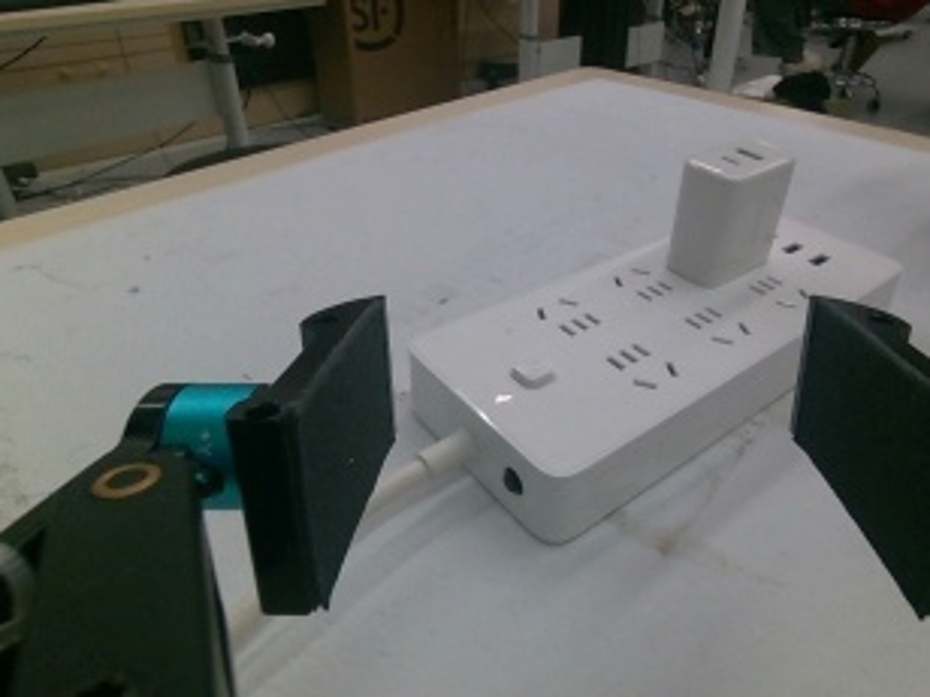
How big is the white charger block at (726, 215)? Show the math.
Real size ≈ 6.0 cm
Edges: (709, 284), (744, 144)
Size in the image = sqrt((744 - 709)^2 + (284 - 144)^2) = 144 px
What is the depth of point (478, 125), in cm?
54.5
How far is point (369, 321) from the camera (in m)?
0.098
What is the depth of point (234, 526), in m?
0.203
